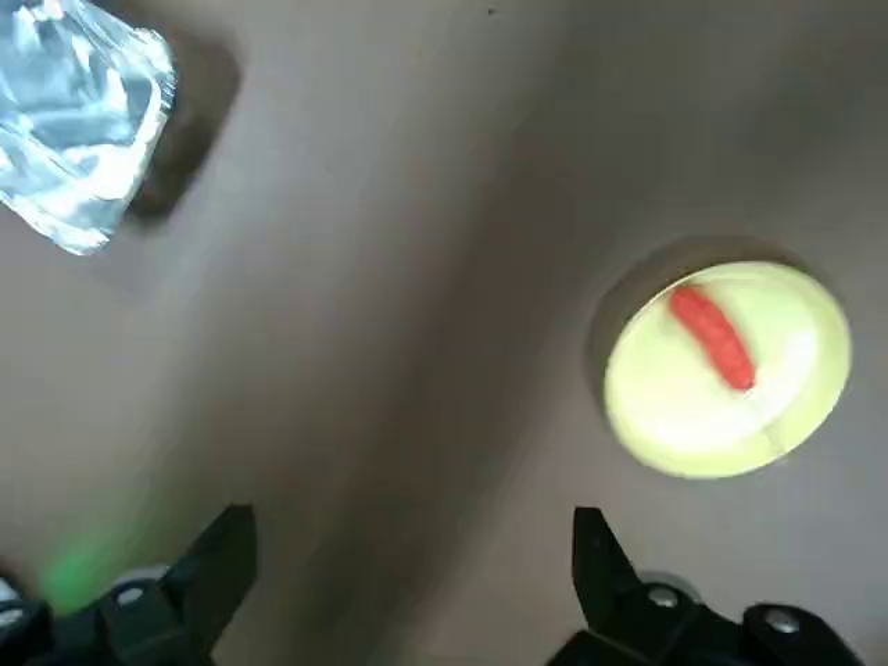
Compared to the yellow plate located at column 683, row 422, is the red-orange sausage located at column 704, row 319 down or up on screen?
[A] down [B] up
B
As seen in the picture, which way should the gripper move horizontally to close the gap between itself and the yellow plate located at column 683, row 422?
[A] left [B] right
B
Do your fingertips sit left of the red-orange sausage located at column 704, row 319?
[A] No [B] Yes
B
